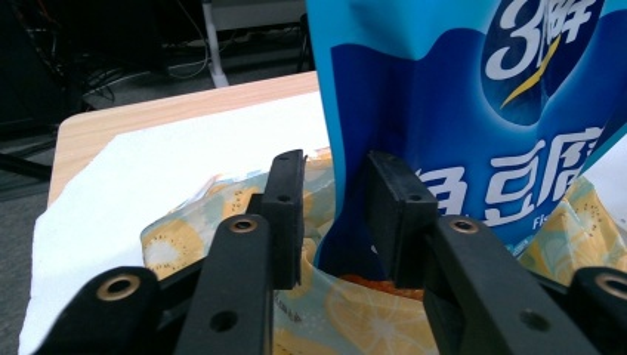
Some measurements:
The distance from the spot at pixel (x=206, y=62) to the blue snack pouch at (x=472, y=111) is 74.8 inches.
Of the spot at pixel (x=237, y=139) and the spot at pixel (x=507, y=154), the camera is farther from the spot at pixel (x=237, y=139).
The vector from the spot at pixel (x=530, y=36) to the spot at pixel (x=237, y=139) has a length of 12.4 inches.
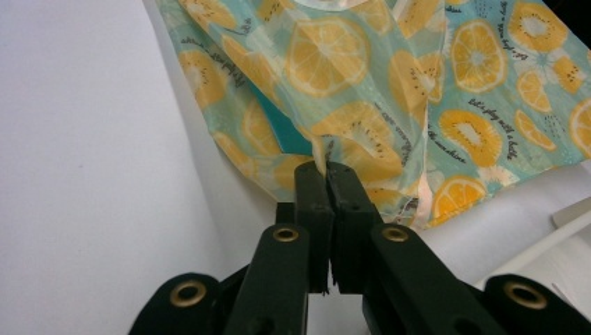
The distance from the spot at pixel (x=326, y=249) to the bag at (x=351, y=150) is 1.9 inches.
Of the spot at pixel (x=400, y=159) and the spot at pixel (x=432, y=196), the camera is farther from the spot at pixel (x=432, y=196).
The vector from the spot at pixel (x=400, y=159) to the spot at pixel (x=542, y=129) has a length of 7.0 inches.
